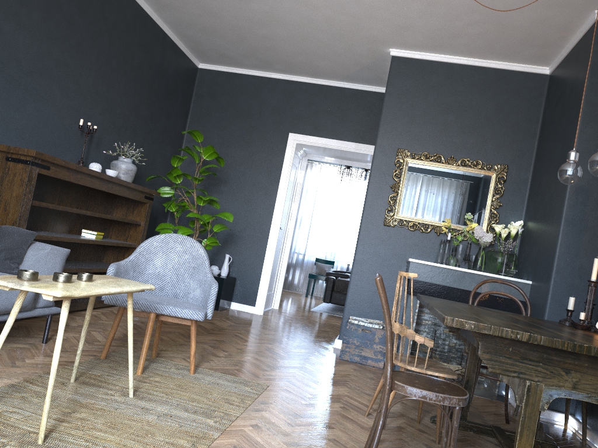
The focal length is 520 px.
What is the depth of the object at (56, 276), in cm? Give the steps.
Edges: (16, 274), (92, 278)
Physical span ≈ 30.7 cm
Span in the image = sqrt((92 - 16)^2 + (278 - 274)^2) = 76 px
Depth = focal length * physical span / span in the image = 520 * 30.7 / 76 = 210.1 cm
